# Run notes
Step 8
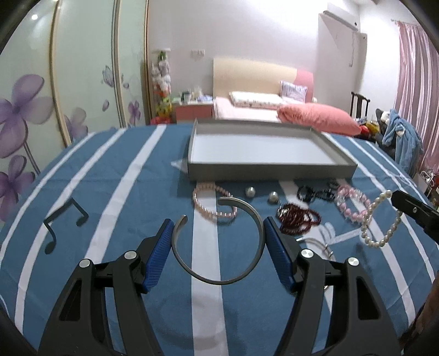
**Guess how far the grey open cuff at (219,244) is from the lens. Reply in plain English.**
Maybe 168 millimetres.

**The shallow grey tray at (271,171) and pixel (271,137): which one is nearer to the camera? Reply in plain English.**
The shallow grey tray at (271,171) sits closer.

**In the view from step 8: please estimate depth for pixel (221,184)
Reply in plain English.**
I'd estimate 246 millimetres.

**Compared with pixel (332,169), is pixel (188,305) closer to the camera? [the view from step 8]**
Yes

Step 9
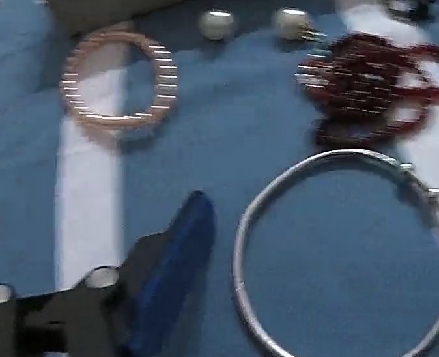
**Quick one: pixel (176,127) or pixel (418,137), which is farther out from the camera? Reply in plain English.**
Probably pixel (176,127).

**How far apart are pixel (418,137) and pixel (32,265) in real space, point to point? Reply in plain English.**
Somewhere around 145 millimetres.

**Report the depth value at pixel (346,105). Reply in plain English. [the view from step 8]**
Roughly 2177 millimetres from the viewpoint.

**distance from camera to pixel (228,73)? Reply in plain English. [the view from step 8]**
Roughly 1857 millimetres.

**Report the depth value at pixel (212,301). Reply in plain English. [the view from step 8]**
118 millimetres.

